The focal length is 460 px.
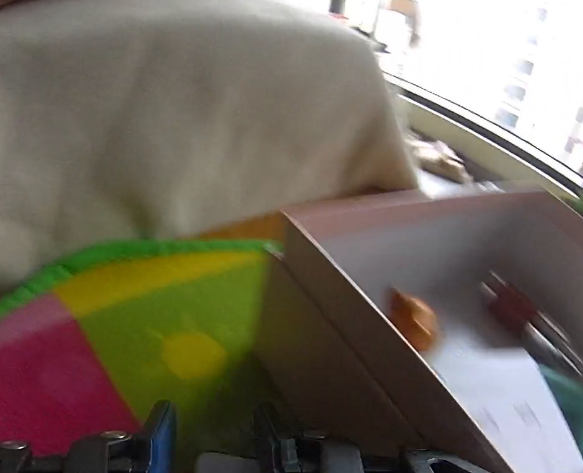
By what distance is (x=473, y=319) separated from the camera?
0.803 ft

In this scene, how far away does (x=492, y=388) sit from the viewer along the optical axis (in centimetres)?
17.2

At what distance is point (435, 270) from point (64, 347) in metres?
0.184

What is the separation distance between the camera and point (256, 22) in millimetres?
241

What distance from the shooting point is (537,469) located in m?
0.142

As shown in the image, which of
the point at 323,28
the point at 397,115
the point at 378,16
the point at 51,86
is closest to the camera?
the point at 51,86

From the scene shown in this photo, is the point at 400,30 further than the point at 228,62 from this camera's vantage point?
Yes

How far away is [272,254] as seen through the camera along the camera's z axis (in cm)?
17.3

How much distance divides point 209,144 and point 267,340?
12.0 centimetres

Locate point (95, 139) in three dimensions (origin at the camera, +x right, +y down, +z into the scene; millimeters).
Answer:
(-91, -48, 203)

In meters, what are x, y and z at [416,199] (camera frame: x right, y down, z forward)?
(0.057, -0.017, 0.205)

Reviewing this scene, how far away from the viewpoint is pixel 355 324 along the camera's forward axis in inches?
5.43

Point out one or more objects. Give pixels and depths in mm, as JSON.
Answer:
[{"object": "draped blanket", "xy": [25, 20], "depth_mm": 172}]

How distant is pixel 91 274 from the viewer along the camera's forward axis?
0.217 m

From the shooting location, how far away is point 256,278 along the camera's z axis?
0.240 m

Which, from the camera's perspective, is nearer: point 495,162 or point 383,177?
point 383,177

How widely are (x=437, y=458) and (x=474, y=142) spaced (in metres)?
2.115

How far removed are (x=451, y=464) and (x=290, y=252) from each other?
0.097 metres
